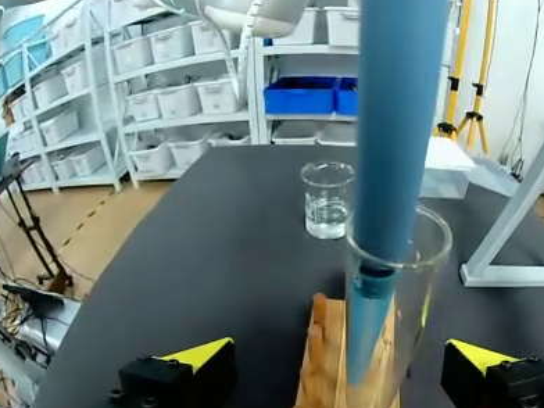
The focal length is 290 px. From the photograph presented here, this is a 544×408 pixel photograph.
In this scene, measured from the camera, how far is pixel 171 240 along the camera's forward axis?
16.02 inches

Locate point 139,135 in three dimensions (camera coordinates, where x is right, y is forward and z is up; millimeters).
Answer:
(-1217, 2410, 632)

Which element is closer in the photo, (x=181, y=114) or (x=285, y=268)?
(x=285, y=268)

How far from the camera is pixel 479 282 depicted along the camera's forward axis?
25.9cm

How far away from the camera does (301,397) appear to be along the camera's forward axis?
0.188 meters

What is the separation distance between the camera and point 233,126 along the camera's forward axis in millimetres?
2199

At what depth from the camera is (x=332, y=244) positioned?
1.178 ft

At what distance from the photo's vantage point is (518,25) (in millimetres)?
1335

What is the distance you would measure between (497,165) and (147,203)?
2.206 meters

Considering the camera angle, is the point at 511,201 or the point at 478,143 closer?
the point at 511,201

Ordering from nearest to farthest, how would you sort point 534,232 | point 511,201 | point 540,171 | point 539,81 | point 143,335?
1. point 540,171
2. point 511,201
3. point 143,335
4. point 534,232
5. point 539,81

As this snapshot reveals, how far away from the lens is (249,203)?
466 millimetres

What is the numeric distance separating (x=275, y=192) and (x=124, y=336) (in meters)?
0.319

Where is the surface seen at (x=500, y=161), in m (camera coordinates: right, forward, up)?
(1.928, 1.958, 0.442)

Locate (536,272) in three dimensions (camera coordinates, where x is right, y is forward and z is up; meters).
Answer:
(0.319, 0.242, -0.077)

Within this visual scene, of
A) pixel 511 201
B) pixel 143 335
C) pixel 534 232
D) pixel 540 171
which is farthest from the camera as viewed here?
pixel 534 232

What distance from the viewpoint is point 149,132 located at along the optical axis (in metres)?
2.390

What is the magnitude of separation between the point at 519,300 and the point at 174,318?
39.3 cm

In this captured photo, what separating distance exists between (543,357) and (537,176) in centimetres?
18.5

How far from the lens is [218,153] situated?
0.667 metres

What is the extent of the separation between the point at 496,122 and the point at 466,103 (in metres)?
0.347

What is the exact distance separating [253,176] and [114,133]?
2.533 meters

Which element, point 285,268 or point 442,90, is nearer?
point 285,268
